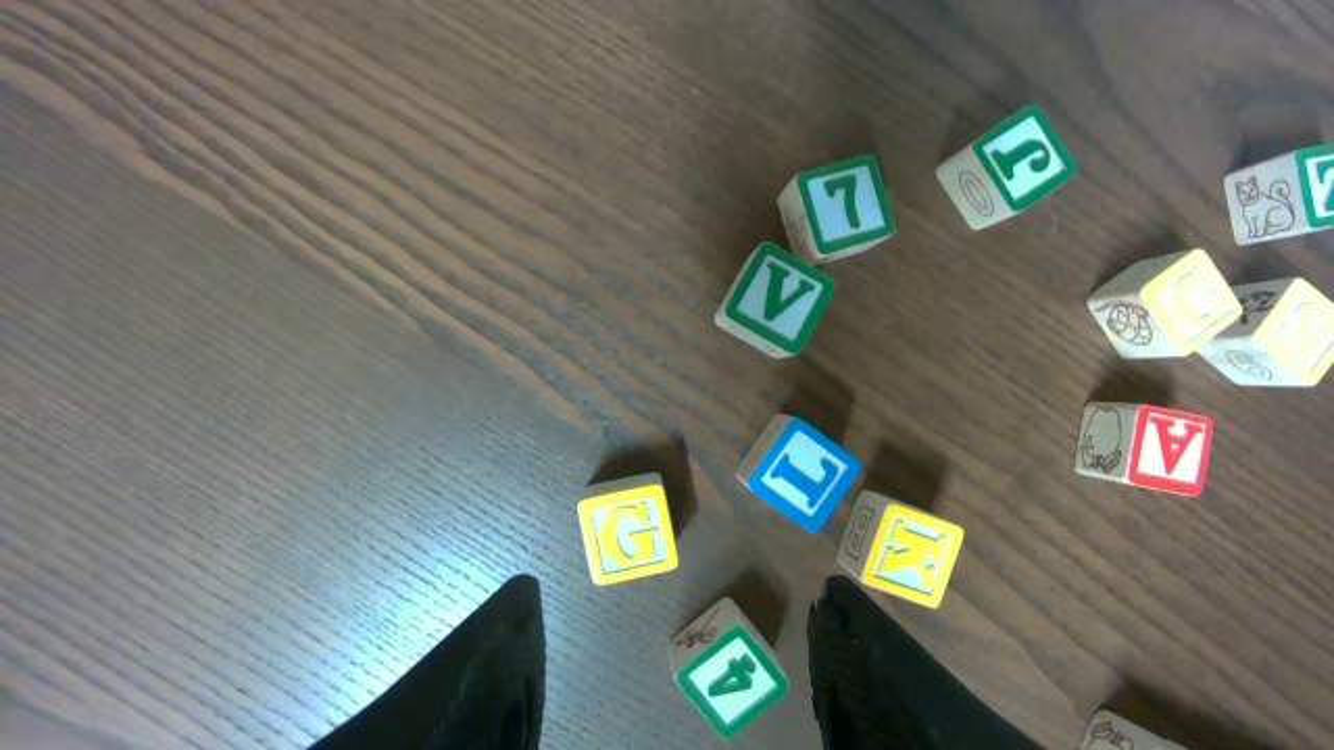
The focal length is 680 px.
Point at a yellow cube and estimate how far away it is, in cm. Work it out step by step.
Location: (622, 507)
Opposite edges: (617, 482), (636, 578)
Size in pixels = √((636 - 617)² + (578 - 482)²) = 98 px
Physical size ≈ 3.3 cm
Distance from the camera = focal length · physical size / size in pixels = 680 · 3.3 / 98 = 22.9 cm
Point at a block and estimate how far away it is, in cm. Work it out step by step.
Location: (1011, 167)
Opposite edges: (984, 136), (1031, 206)
Size in pixels = √((1031 - 984)² + (206 - 136)²) = 84 px
Physical size ≈ 3.0 cm
Distance from the camera = focal length · physical size / size in pixels = 680 · 3.0 / 84 = 24.3 cm
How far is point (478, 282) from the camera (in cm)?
25.8
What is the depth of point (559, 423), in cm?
25.9
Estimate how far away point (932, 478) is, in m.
0.267
